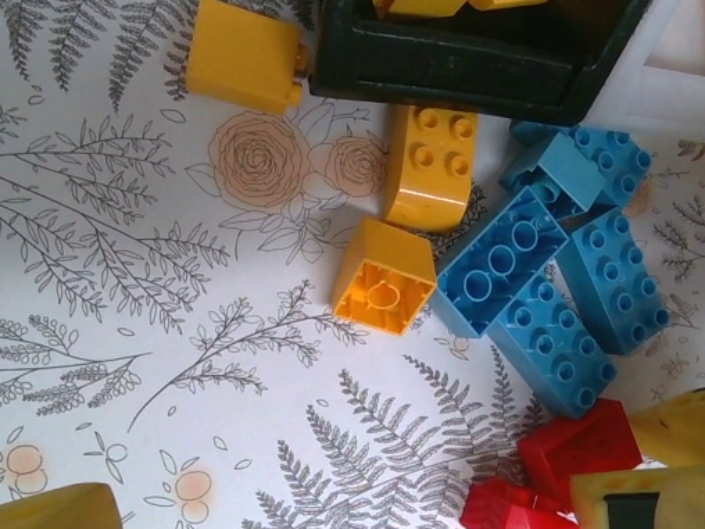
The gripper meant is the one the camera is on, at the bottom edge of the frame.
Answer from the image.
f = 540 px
Query: how much left or right till im lined up with the black tray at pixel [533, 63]
In centimetres, please.
Result: Right 5.9 centimetres.
Query: Is the gripper currently to the right of the red lego at pixel [598, 443], so that it must move left?
Result: No.
Query: Q: in the gripper's frame, how should the end effector translate to align with the orange-yellow brick at pixel [432, 146]? In centimetres, please.
Result: Right 2.0 centimetres, up 3.4 centimetres.
